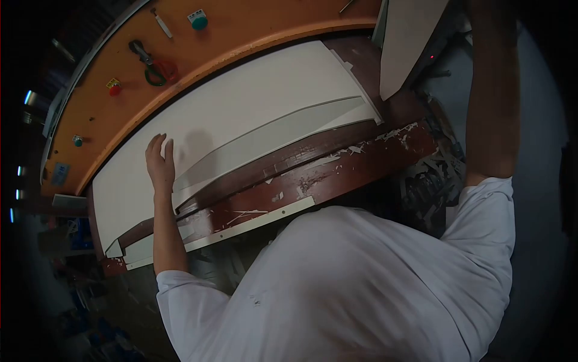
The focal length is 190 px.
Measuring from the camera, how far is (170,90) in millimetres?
414

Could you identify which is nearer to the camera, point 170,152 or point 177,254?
point 177,254

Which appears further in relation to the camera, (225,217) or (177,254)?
(225,217)

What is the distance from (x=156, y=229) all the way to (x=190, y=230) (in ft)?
0.569

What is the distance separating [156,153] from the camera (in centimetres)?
34.1

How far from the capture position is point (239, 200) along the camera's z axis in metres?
0.468

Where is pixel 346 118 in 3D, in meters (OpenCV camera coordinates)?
(0.134, -0.177, 0.424)

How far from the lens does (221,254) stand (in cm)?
143.6

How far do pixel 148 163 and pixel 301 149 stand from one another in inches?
14.81

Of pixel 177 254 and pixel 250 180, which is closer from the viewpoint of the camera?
pixel 177 254

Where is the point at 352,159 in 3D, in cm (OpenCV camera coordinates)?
(15.1, -7.5, 44.9)

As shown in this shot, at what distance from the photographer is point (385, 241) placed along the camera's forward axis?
24.1cm

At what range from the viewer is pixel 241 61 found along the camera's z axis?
0.443 metres

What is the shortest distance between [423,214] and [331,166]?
26.85 inches

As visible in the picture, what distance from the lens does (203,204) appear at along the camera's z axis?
0.457 metres

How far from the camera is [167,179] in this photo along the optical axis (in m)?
0.348

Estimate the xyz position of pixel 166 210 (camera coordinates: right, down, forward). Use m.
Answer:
(-0.276, 0.045, 0.333)

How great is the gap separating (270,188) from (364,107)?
0.324 metres

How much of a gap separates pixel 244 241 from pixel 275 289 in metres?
1.247

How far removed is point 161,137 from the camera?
0.360 meters

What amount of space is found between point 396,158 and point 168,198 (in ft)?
1.903
